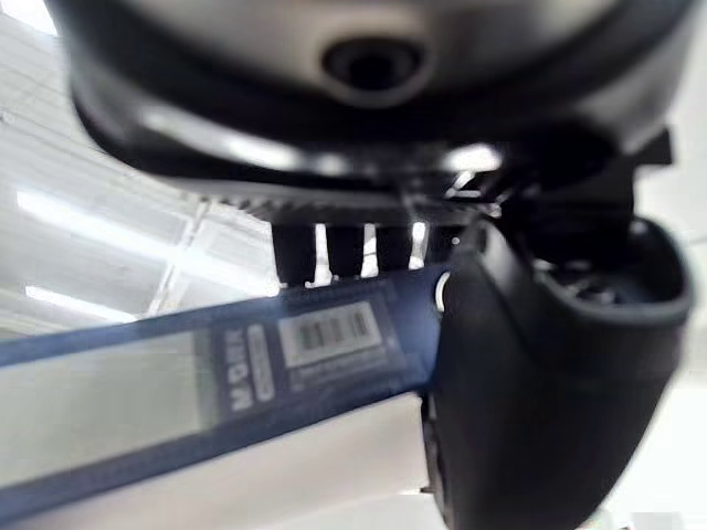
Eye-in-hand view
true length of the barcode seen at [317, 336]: 2.3 cm
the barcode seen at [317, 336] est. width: 1.2 cm
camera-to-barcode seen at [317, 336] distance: 8.2 cm
